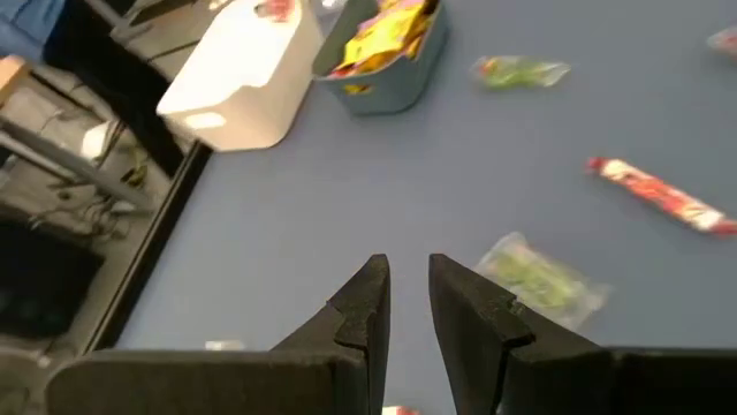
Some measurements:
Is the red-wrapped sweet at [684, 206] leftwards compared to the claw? no
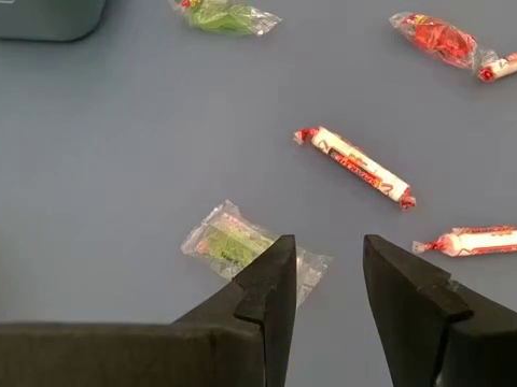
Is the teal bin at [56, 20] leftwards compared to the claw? yes
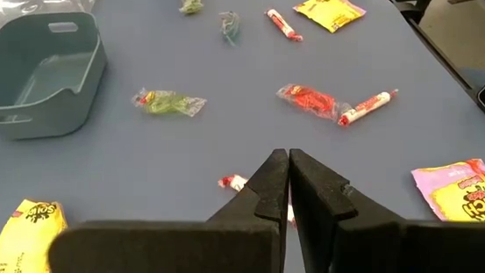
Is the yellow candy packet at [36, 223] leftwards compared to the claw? yes
